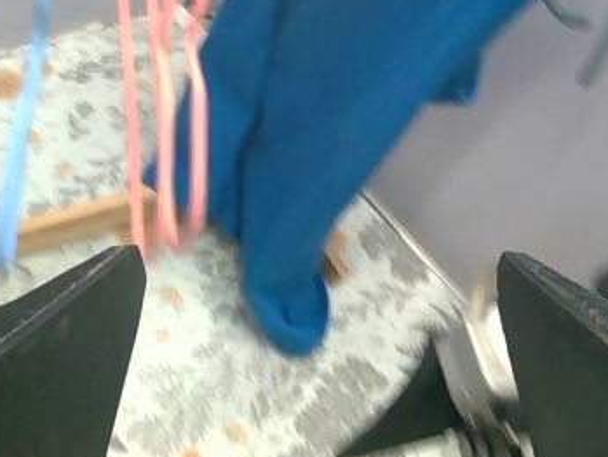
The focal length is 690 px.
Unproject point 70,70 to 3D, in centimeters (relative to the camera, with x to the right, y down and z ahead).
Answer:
(-24.2, -16.4, 70.6)

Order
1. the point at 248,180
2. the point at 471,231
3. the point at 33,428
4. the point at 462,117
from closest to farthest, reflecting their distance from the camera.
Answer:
1. the point at 33,428
2. the point at 248,180
3. the point at 462,117
4. the point at 471,231

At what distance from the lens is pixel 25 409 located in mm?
95

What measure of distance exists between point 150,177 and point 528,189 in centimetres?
36.8

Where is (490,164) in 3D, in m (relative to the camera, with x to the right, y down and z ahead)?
(0.192, -0.066, 0.694)

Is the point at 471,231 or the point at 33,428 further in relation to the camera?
the point at 471,231

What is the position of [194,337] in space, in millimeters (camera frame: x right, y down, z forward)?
(-94, 93, 601)

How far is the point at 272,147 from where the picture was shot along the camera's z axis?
0.594 metres

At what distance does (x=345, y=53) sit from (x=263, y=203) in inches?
6.01

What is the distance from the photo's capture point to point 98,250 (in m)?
0.610

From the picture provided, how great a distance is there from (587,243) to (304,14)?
354 mm

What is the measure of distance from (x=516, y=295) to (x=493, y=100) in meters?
0.561

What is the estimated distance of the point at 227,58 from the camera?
57.7cm

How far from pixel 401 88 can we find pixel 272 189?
16.4cm

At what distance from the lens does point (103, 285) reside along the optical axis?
12.5 cm

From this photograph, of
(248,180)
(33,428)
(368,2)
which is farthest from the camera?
(248,180)

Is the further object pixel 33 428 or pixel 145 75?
pixel 145 75

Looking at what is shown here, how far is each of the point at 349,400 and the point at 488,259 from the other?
23.1 cm

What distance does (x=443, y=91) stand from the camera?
484 mm

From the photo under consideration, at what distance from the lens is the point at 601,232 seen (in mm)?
643

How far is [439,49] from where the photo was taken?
435 mm

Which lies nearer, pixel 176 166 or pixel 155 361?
pixel 155 361

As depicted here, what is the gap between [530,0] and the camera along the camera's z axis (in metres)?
0.398
